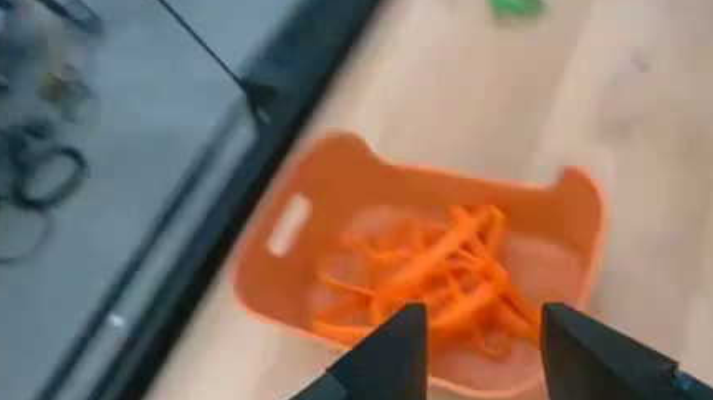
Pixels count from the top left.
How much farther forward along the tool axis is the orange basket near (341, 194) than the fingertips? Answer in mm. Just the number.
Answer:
182
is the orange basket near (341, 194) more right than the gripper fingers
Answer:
no
